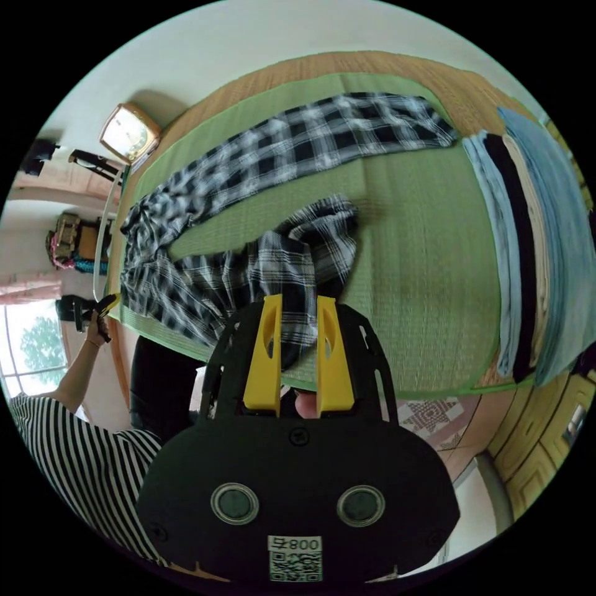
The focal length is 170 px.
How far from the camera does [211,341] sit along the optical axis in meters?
0.321

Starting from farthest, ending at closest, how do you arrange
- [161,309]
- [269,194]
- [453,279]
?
1. [161,309]
2. [269,194]
3. [453,279]

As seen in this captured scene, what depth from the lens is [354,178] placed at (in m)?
0.224

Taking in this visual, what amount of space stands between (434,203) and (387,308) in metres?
0.178

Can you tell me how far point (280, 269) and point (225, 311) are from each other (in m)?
0.140

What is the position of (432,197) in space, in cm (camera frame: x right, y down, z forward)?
(19.7, -15.9, 18.7)

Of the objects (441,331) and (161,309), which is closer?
(441,331)

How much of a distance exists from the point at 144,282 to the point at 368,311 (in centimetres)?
59.5

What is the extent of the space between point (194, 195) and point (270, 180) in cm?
23.0

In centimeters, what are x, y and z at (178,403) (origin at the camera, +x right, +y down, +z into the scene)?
(-37.1, 30.3, 40.2)

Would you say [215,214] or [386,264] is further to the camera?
[215,214]

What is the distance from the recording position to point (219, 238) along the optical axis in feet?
1.032

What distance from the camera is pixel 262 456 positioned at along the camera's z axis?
39 millimetres

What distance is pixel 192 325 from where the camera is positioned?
33.7 centimetres

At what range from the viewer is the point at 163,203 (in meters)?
0.395

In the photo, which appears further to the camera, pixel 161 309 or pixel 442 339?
pixel 161 309

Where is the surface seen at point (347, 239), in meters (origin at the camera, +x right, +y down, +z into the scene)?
(0.067, -0.091, 0.230)

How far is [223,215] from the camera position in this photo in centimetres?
31.0

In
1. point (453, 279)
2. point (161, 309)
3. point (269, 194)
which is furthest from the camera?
point (161, 309)

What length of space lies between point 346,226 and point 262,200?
16.5 cm

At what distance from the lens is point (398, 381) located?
0.215 metres

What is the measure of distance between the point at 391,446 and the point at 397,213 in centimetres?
26.6

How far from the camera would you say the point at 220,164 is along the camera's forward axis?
312 mm
